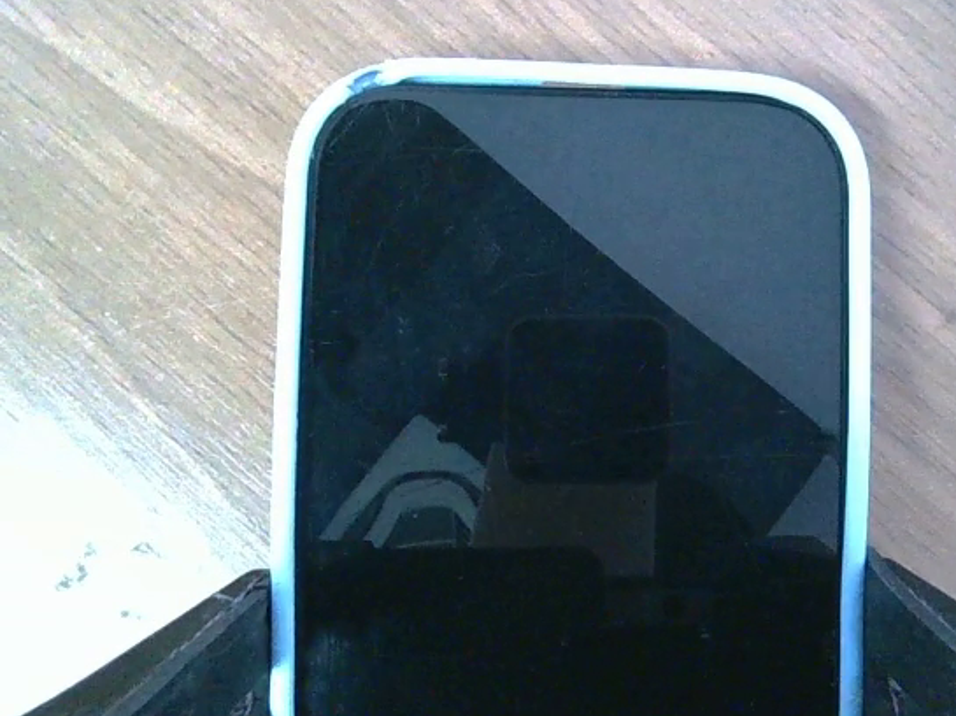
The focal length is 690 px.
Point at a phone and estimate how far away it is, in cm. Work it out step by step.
Pixel: (570, 423)
Edge pixels: (276, 422), (869, 422)
Size in the image = 869 - 276 = 593 px
Physical size ≈ 7.7 cm
Distance = focal length · physical size / size in the image = 690 · 7.7 / 593 = 9.0 cm
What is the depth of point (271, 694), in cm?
7.5
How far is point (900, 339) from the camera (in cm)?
9.7
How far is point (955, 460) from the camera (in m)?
0.096
